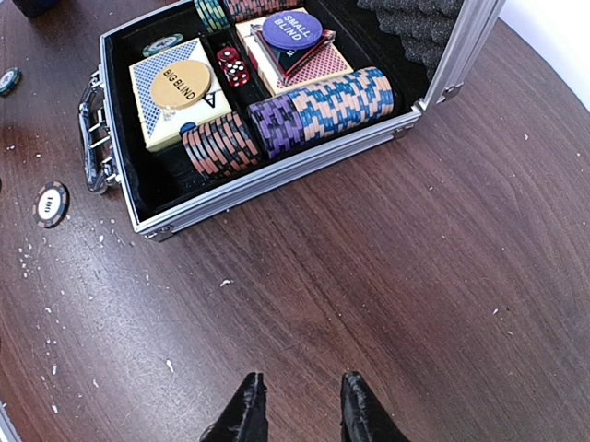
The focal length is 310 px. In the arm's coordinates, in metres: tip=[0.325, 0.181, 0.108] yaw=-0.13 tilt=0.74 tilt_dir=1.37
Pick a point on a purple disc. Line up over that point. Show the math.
Purple disc: at (289, 29)
Going straight down, the gripper lands at: (294, 355)
Gap right in the picture ≈ -0.003 m
Gap up in the picture ≈ 0.226 m
Picture right, in the arm's axes = (cos(yaw), sin(yaw)) = (cos(-0.13), sin(-0.13)) = (0.992, -0.130)
Picture up, in the arm's axes = (-sin(yaw), cos(yaw)) = (0.130, 0.992)
Move = gap right * picture right + gap up * picture up = -0.003 * (0.992, -0.130) + 0.226 * (0.130, 0.992) = (0.026, 0.225) m
Goal = tip + move = (0.325, 0.181) + (0.026, 0.225) = (0.351, 0.406) m
Distance to move = sqrt(0.026^2 + 0.225^2) = 0.226 m
Lined up to begin with (within 0.02 m)? 0.226 >= 0.02, so no
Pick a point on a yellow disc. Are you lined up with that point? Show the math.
Yellow disc: at (182, 83)
Going straight down, the gripper lands at: (294, 355)
Gap right in the picture ≈ -0.081 m
Gap up in the picture ≈ 0.182 m
Picture right, in the arm's axes = (cos(yaw), sin(yaw)) = (cos(-0.13), sin(-0.13)) = (0.992, -0.130)
Picture up, in the arm's axes = (-sin(yaw), cos(yaw)) = (0.130, 0.992)
Move = gap right * picture right + gap up * picture up = -0.081 * (0.992, -0.130) + 0.182 * (0.130, 0.992) = (-0.057, 0.191) m
Goal = tip + move = (0.325, 0.181) + (-0.057, 0.191) = (0.268, 0.372) m
Distance to move = sqrt((-0.057)^2 + 0.191^2) = 0.199 m
Lined up (within 0.02 m)? 0.199 >= 0.02, so no
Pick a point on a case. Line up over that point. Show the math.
Case: at (172, 181)
Going straight down, the gripper lands at: (294, 355)
Gap right in the picture ≈ -0.084 m
Gap up in the picture ≈ 0.114 m
Picture right, in the arm's axes = (cos(yaw), sin(yaw)) = (cos(-0.13), sin(-0.13)) = (0.992, -0.130)
Picture up, in the arm's axes = (-sin(yaw), cos(yaw)) = (0.130, 0.992)
Move = gap right * picture right + gap up * picture up = -0.084 * (0.992, -0.130) + 0.114 * (0.130, 0.992) = (-0.069, 0.124) m
Goal = tip + move = (0.325, 0.181) + (-0.069, 0.124) = (0.256, 0.305) m
Distance to move = sqrt((-0.069)^2 + 0.124^2) = 0.142 m
Lined up to begin with (within 0.02 m)? 0.142 >= 0.02, so no
